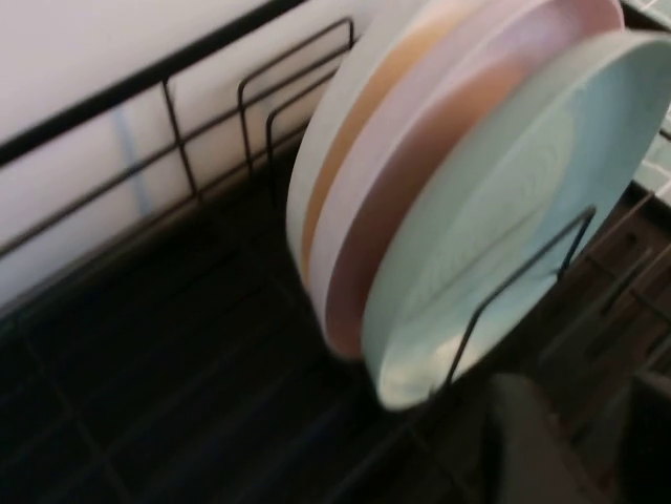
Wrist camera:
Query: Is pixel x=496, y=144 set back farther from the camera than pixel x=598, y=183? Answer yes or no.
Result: No
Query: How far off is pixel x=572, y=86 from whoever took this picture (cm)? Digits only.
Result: 20.7
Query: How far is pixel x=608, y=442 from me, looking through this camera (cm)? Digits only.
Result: 34.3
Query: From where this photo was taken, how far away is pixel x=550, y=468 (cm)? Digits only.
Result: 8.0
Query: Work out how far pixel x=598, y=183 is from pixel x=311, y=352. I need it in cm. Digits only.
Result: 18.0
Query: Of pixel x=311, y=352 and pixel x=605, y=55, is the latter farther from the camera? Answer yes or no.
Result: No
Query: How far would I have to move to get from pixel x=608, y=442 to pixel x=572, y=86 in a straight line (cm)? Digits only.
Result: 21.7
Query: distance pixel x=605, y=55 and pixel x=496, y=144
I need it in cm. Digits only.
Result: 5.0
